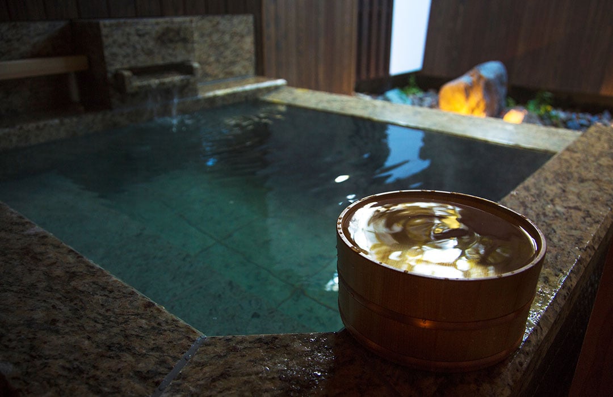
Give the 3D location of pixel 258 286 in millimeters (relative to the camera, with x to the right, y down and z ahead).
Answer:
(-195, 359, 1781)

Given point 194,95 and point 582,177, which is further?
point 194,95

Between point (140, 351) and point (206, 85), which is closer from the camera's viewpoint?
point (140, 351)

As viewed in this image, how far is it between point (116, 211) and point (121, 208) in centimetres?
4

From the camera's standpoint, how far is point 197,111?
423cm

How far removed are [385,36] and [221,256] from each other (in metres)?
7.81

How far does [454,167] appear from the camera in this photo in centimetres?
291

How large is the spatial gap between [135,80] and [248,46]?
1.87 metres

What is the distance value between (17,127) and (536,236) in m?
3.41

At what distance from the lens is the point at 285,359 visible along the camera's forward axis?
976mm

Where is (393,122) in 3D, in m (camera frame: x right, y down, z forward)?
(0.72, -0.63, 3.63)

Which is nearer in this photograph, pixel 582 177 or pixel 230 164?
pixel 582 177

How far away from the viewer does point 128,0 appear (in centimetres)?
406

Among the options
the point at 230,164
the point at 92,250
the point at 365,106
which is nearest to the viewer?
the point at 92,250

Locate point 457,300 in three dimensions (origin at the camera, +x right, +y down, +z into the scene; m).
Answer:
(0.28, 0.19, 0.80)

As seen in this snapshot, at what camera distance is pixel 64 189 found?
2.58 m

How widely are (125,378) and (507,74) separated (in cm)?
954

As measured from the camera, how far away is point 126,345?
978 mm

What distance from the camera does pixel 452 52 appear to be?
9523 millimetres

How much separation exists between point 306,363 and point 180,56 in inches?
148

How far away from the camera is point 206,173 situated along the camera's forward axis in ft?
9.37

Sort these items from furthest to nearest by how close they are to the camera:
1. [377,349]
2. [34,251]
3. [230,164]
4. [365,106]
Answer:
[365,106] → [230,164] → [34,251] → [377,349]

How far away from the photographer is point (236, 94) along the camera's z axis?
456 centimetres
